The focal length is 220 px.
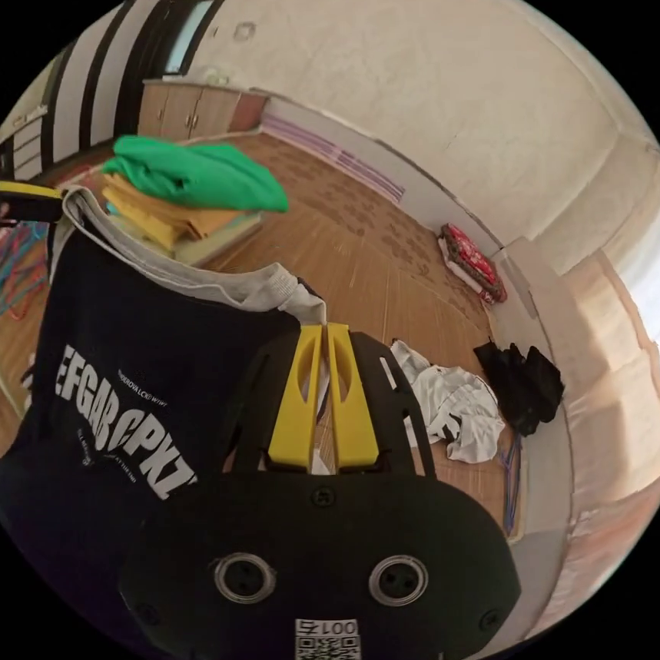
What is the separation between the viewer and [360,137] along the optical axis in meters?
1.169

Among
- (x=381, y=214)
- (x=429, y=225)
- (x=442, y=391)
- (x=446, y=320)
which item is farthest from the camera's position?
(x=429, y=225)

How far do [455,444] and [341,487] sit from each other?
0.582 metres

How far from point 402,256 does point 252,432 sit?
1.022 metres

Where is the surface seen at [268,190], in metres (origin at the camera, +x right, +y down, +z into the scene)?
(-0.120, -0.277, 0.364)

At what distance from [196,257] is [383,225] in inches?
38.01

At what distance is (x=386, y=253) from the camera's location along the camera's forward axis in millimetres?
862

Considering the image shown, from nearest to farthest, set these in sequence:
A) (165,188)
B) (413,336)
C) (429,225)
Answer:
(165,188)
(413,336)
(429,225)

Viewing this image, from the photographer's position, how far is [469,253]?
3.769 ft

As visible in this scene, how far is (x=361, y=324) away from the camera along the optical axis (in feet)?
1.783

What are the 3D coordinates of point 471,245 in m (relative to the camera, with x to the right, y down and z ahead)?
(0.995, -0.581, 1.257)

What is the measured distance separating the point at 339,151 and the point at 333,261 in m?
1.268

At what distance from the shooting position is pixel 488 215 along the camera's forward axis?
1303 millimetres

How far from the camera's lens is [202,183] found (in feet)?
0.638

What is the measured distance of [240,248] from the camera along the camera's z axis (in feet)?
1.567

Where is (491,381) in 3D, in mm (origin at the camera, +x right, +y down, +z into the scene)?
(676, 216, 745)

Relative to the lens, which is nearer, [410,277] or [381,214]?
[410,277]

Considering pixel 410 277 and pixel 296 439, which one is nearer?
pixel 296 439

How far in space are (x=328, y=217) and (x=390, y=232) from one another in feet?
1.375

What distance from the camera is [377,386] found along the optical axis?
8.1 cm

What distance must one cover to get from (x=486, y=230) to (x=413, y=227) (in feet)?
2.355

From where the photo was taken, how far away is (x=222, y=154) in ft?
1.025

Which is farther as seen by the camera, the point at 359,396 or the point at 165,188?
the point at 165,188
